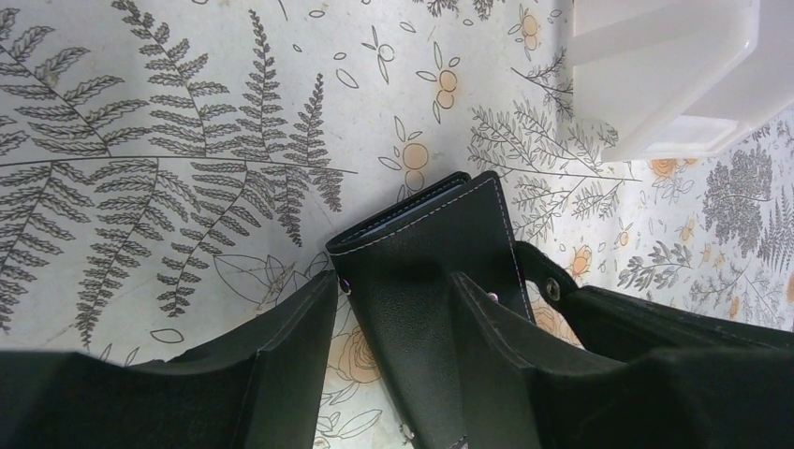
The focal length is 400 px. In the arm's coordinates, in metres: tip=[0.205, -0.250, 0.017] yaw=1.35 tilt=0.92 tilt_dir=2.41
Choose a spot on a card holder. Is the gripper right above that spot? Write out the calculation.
Card holder: pixel (430, 243)
Where the gripper would land: (393, 279)
Gap right in the picture ≈ 0.013 m
Gap up in the picture ≈ 0.013 m
Picture right, in the arm's axes = (cos(yaw), sin(yaw)) = (cos(1.35), sin(1.35)) = (0.219, 0.976)
Picture up, in the arm's axes = (-sin(yaw), cos(yaw)) = (-0.976, 0.219)
Move = gap right * picture right + gap up * picture up = 0.013 * (0.219, 0.976) + 0.013 * (-0.976, 0.219) = (-0.010, 0.016) m
Target = tip + move = (0.205, -0.250) + (-0.010, 0.016) = (0.195, -0.234) m
Length of the move = sqrt((-0.010)^2 + 0.016^2) = 0.019 m
Lined up (within 0.02 m)? 0.019 < 0.02, so yes
